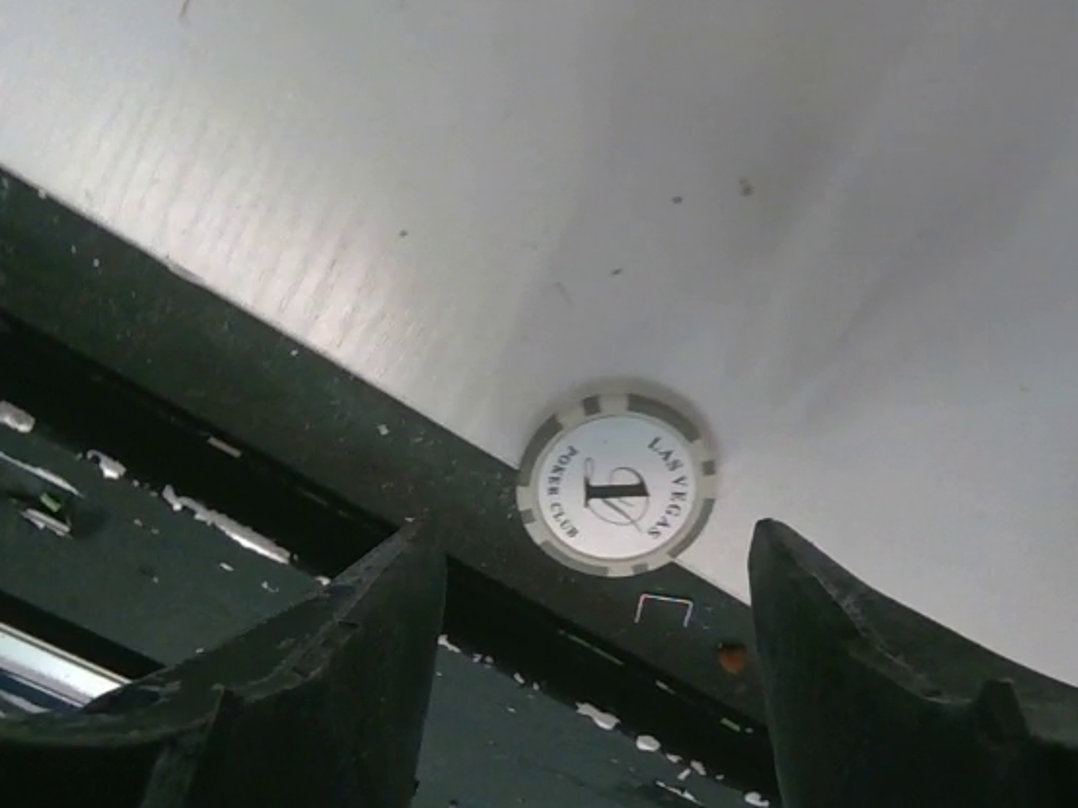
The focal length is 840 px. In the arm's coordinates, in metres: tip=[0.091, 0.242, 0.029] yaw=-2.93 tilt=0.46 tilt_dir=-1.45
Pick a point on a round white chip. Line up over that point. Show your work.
Round white chip: pixel (619, 476)
Going straight down, the gripper lands at: (593, 477)
Offset right in the picture ≈ 0.005 m
Offset up in the picture ≈ 0.000 m
Picture right, in the arm's axes = (cos(yaw), sin(yaw)) = (cos(-2.93), sin(-2.93)) = (-0.978, -0.210)
Picture up, in the arm's axes = (-sin(yaw), cos(yaw)) = (0.210, -0.978)
Move = offset right × picture right + offset up × picture up = 0.005 × (-0.978, -0.210) + 0.000 × (0.210, -0.978) = (-0.005, -0.001) m
Target = tip + move = (0.091, 0.242) + (-0.005, -0.001) = (0.086, 0.241) m
Distance to move = √((-0.005)² + (-0.001)²) = 0.005 m
Lined up before moving (within 0.02 m)? 0.005 < 0.02, so yes
